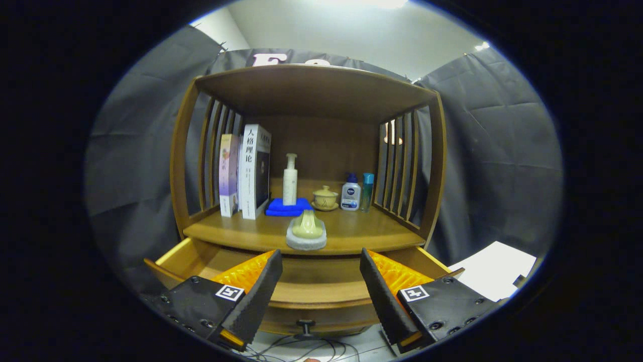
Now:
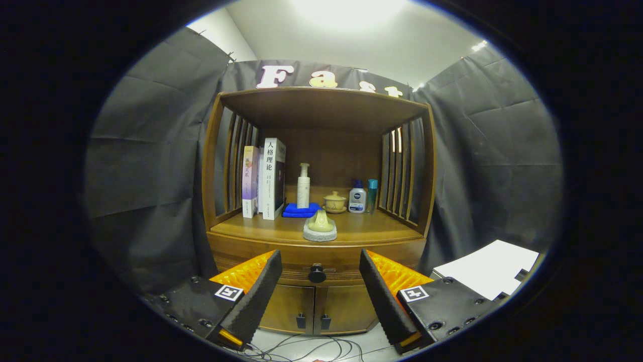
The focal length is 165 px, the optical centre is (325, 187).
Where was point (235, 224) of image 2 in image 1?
[211, 225]
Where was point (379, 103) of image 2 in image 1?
[380, 87]
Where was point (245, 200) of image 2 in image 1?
[222, 196]
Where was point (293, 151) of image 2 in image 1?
[279, 141]
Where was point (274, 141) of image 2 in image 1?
[255, 127]
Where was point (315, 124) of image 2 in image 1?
[305, 111]
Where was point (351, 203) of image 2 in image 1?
[344, 199]
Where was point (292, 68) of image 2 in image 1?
[285, 56]
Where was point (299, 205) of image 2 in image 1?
[285, 201]
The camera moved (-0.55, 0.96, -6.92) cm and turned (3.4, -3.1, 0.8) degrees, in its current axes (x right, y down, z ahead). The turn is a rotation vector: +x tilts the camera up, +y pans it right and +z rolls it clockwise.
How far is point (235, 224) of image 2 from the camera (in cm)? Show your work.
In image 1: (211, 225)
Lens distortion: too large to triangulate
Depth by eye ≈ 37.8 cm
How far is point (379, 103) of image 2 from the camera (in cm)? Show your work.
In image 1: (380, 87)
Lens distortion: too large to triangulate
Depth by eye ≈ 36.0 cm
